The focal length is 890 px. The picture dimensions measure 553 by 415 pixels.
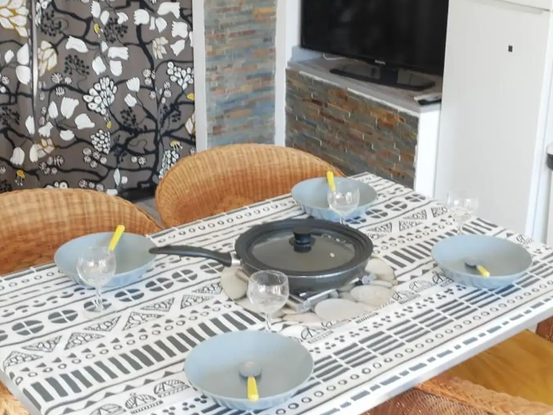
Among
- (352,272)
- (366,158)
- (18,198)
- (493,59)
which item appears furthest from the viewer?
(366,158)

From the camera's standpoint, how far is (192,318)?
184cm

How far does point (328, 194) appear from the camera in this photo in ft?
7.63

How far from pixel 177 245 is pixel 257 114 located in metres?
2.53

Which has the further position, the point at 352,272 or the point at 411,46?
the point at 411,46

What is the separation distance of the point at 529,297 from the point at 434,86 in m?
2.24

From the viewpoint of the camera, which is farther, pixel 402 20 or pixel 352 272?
pixel 402 20

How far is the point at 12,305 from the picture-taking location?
1.89 meters

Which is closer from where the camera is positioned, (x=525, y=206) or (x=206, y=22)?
(x=525, y=206)

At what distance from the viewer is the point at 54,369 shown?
167 centimetres

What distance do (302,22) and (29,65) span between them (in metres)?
1.36

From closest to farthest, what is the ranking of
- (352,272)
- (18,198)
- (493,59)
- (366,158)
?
(352,272) < (18,198) < (493,59) < (366,158)

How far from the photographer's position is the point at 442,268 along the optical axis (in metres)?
2.02

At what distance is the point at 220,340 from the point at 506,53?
220cm

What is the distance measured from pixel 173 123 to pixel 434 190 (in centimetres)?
133

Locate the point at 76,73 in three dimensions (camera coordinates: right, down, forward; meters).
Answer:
(-0.88, -0.59, 4.00)

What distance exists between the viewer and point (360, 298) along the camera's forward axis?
190 cm

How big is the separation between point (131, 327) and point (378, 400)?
527 mm

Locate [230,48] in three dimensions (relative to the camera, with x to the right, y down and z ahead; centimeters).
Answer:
(-22, -77, 436)

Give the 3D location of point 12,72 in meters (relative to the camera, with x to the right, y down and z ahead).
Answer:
(-1.11, -0.57, 3.84)

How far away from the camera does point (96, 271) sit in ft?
6.22

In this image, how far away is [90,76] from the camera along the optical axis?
404 cm

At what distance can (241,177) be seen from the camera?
2723 millimetres
